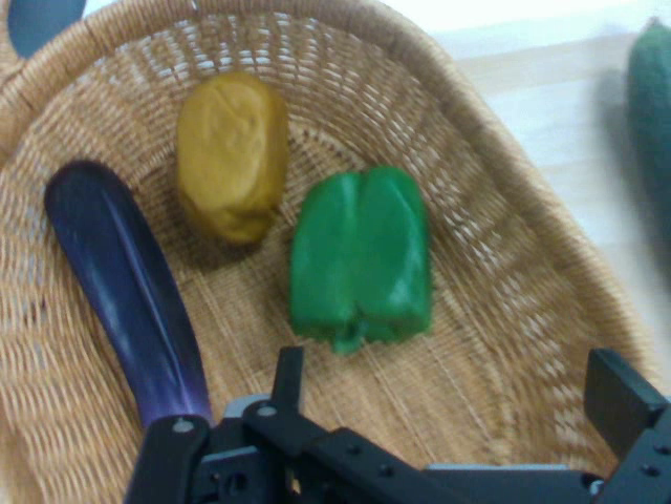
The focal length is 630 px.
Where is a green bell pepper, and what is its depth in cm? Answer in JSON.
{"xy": [362, 258], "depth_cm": 27.4}
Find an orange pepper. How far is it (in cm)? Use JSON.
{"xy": [232, 152], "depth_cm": 30.0}
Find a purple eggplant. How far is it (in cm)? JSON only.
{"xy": [126, 289], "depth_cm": 31.2}
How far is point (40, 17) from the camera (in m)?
0.359
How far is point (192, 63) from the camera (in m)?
0.344
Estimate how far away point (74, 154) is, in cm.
34.3
